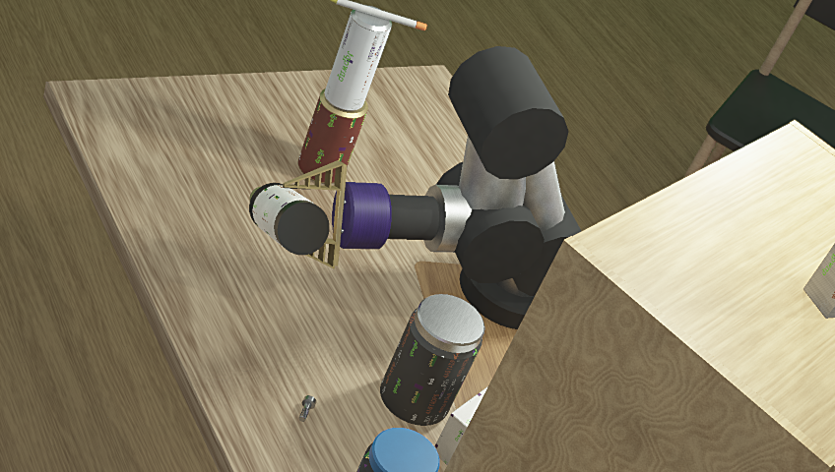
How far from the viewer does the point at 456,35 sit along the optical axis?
4.104 meters

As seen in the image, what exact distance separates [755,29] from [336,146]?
3.350m

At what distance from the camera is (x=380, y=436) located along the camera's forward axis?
131.8 cm

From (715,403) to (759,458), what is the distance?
54 mm

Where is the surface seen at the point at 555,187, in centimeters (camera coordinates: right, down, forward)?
(16.6, -5.8, 161.0)

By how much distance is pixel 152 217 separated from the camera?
1662 millimetres

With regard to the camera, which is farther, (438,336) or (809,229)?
(438,336)

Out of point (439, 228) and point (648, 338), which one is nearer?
point (648, 338)

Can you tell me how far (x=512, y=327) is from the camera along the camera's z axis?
5.616 ft

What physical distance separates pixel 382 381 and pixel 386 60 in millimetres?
2418

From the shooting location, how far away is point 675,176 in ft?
12.803

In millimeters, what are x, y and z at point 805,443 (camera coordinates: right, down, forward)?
(295, 158, 1020)

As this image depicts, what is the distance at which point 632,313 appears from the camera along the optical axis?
1.091 metres

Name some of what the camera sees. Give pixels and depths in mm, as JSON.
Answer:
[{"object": "bottle", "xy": [289, 218], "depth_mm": 1440}, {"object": "can", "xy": [330, 137], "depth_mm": 1763}]

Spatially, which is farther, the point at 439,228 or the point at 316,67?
the point at 316,67

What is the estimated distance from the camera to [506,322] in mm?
1706

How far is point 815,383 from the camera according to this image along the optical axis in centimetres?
107.9

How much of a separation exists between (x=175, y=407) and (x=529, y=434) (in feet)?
5.223
